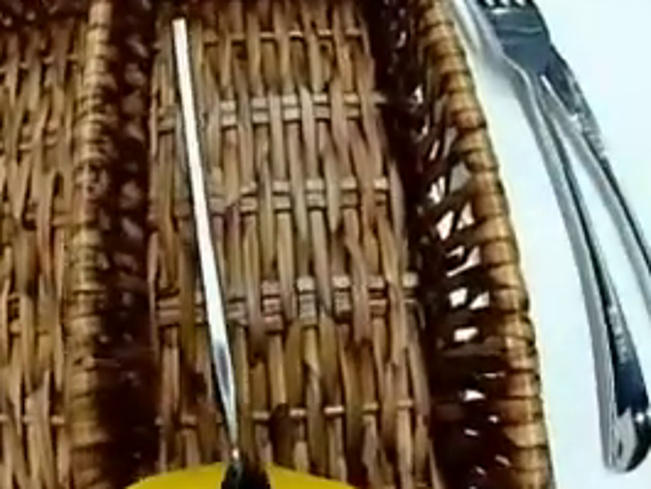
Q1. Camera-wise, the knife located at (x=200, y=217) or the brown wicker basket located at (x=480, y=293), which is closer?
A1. brown wicker basket

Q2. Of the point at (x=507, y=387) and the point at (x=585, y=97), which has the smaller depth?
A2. point at (x=507, y=387)

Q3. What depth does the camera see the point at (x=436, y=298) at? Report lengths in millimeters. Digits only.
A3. 127

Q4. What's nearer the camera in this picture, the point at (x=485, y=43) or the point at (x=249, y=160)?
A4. point at (x=249, y=160)

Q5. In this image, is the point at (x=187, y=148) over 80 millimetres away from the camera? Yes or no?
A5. Yes

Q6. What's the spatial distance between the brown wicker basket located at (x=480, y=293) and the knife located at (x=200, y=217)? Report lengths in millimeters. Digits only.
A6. 76

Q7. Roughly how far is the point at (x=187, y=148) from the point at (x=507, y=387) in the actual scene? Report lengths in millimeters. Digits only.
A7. 105

